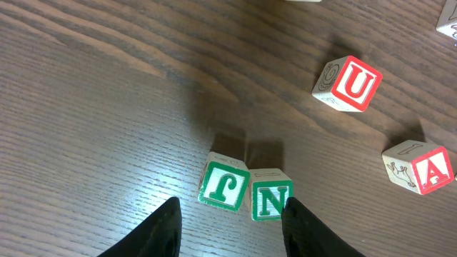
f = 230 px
- Suppose another picture is butted against this photo's left edge. Is the block near 345,88 nearer that shared border than the opposite edge?
- No.
- If something struck the block near 345,88 on its left as seen in the photo, would the block near 345,88 move toward the middle or the edge of the frame?
- The edge.
- If the picture loses rows of pixels from its top, does the cube near 224,181 outlast the block near 345,88?
- Yes.
